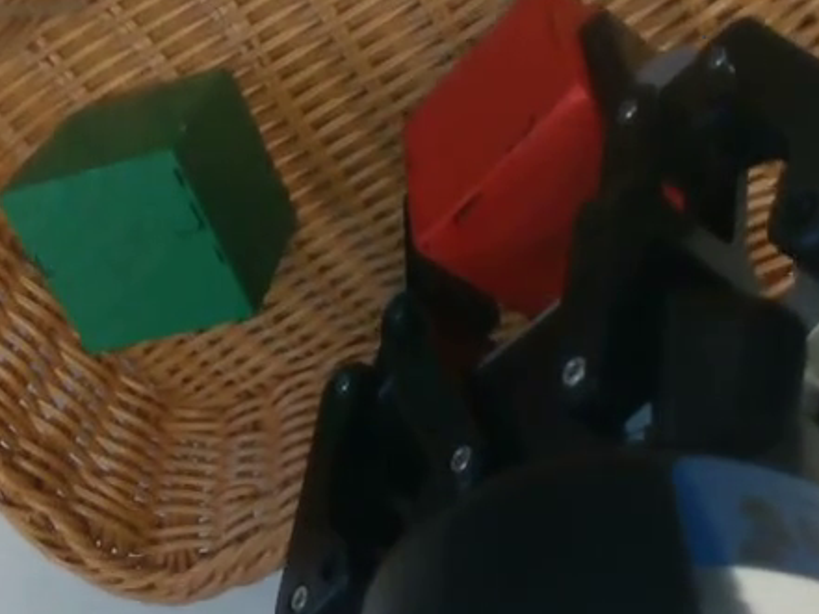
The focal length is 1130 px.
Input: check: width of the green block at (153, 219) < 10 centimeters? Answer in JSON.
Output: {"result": true}
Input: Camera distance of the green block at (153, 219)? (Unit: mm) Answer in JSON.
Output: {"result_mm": 269}
